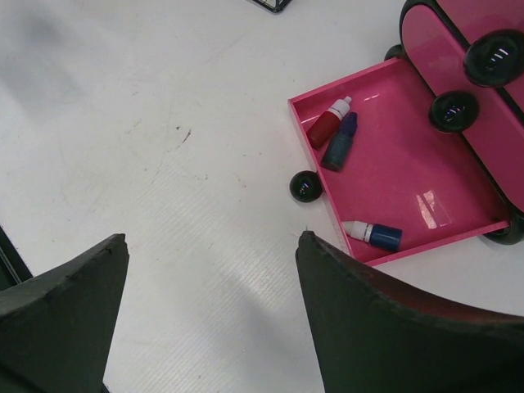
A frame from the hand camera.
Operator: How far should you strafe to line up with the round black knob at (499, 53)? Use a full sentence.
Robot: The sideways correction needed to align the end effector with the round black knob at (499, 53) is 15.5 centimetres right.
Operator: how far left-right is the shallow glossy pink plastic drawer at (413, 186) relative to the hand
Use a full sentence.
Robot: With respect to the gripper tips, the lateral displacement of the shallow glossy pink plastic drawer at (413, 186) is 18.2 centimetres right.
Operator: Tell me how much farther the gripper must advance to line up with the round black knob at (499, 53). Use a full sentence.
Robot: The axial distance from the jaws to the round black knob at (499, 53) is 10.0 centimetres.
